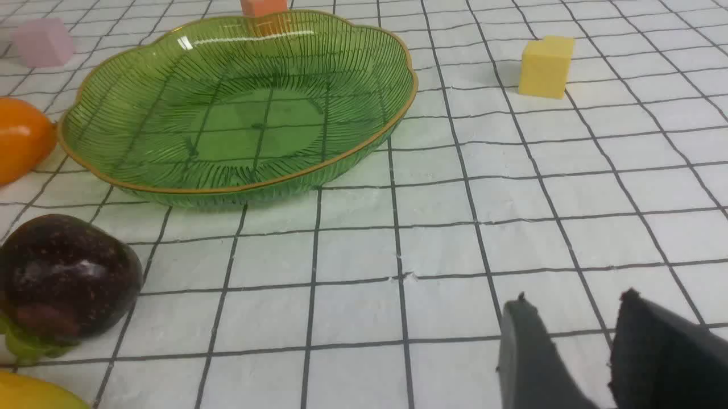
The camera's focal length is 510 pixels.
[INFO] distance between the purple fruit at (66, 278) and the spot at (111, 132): 0.183 meters
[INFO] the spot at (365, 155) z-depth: 0.328 meters
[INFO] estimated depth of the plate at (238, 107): 0.421 meters
